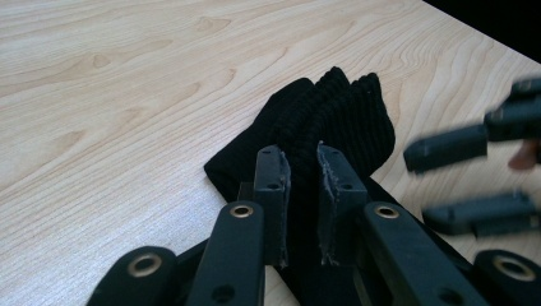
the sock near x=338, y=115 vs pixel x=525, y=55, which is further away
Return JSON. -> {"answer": "pixel x=525, y=55"}
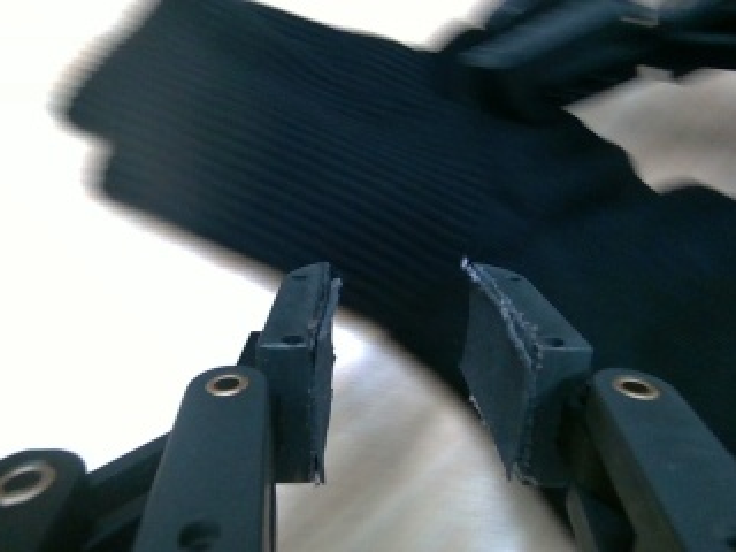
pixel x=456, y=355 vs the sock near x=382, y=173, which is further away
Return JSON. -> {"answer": "sock near x=382, y=173"}
